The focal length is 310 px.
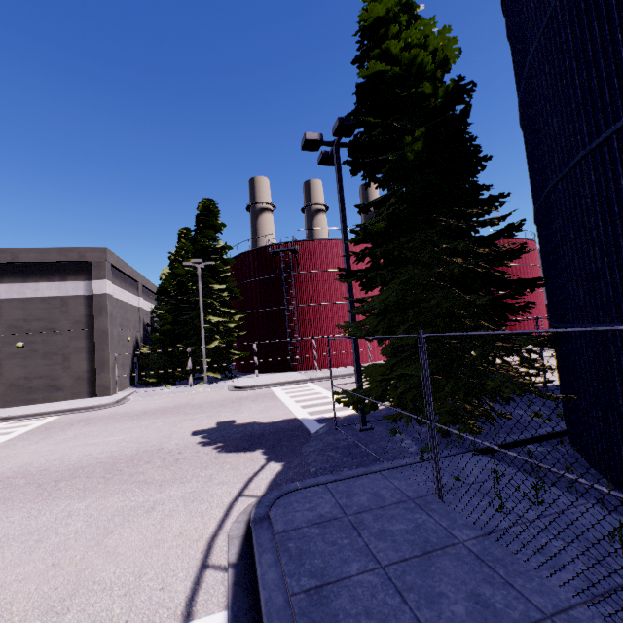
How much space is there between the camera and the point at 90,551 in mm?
5391

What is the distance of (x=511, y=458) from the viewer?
7266mm

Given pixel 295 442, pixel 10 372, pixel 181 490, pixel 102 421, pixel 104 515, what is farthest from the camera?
pixel 10 372

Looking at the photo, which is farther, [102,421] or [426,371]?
[102,421]

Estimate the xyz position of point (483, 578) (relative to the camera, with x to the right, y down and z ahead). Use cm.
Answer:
(208, 324, 378)

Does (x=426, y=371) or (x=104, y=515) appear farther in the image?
(x=104, y=515)

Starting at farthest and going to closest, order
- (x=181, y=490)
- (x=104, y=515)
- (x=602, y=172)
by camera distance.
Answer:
(x=181, y=490) → (x=104, y=515) → (x=602, y=172)

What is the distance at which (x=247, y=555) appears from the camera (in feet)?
15.9

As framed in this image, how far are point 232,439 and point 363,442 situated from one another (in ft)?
15.3

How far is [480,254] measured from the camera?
949 cm

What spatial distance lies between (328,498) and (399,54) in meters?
11.0

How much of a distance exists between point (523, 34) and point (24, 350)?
30.2 meters

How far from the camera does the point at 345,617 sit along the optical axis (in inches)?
135

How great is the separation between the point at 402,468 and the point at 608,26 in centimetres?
855

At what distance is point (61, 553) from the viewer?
541cm

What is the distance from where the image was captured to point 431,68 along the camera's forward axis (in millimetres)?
8727

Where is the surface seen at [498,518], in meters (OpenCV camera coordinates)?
(2.94, 3.25, 4.89)

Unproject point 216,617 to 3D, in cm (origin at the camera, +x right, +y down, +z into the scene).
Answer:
(-118, 380, 387)

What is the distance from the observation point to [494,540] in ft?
14.5

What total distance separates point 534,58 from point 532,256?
1453 inches

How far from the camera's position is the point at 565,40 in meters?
5.75

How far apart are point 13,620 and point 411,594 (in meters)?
5.17

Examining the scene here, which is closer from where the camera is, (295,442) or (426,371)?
(426,371)
